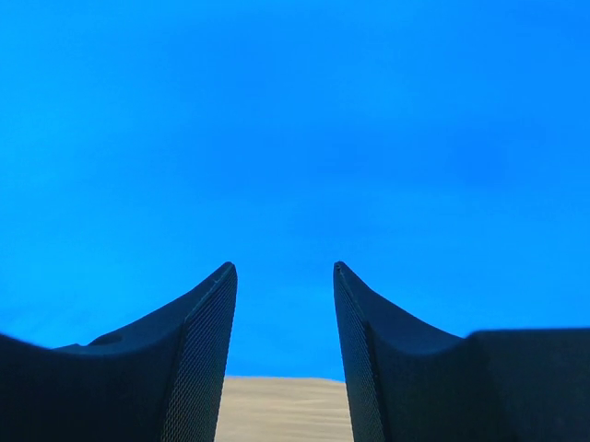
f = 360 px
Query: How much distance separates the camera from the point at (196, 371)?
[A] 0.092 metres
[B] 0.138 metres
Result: [A]
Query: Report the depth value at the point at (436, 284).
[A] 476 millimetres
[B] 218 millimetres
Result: [B]
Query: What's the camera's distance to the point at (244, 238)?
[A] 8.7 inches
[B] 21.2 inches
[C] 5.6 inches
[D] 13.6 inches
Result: [A]
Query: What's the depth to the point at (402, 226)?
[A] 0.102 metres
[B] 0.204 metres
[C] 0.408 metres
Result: [B]
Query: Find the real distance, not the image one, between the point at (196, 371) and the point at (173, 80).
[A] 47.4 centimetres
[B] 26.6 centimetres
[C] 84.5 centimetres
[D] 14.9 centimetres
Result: [D]
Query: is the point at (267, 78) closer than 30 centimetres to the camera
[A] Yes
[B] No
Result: [A]
